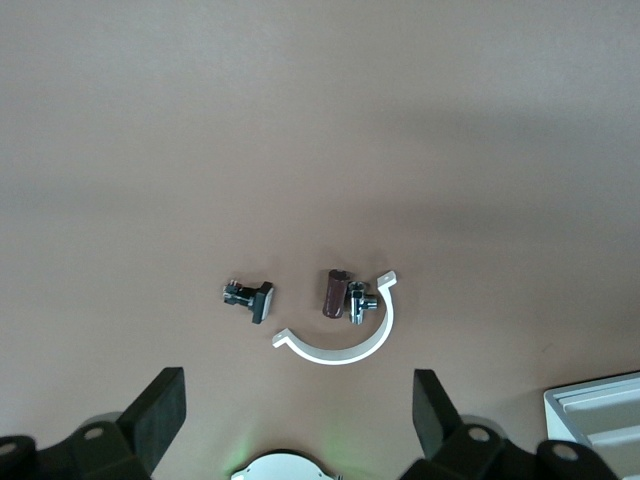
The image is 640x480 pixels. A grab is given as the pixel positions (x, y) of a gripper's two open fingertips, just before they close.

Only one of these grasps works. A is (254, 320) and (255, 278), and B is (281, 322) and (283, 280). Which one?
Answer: A

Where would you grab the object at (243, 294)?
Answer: [[250, 321], [259, 274]]

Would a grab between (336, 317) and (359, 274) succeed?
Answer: Yes

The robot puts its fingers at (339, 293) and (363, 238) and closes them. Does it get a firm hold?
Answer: No

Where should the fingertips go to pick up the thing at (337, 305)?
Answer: [[316, 289], [356, 273]]

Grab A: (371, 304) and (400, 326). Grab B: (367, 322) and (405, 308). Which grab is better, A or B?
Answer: B

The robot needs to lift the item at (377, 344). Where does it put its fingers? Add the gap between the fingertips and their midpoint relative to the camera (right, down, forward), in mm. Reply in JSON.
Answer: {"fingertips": [[362, 330], [379, 352]], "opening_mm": 48, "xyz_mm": [70, 143, 566]}

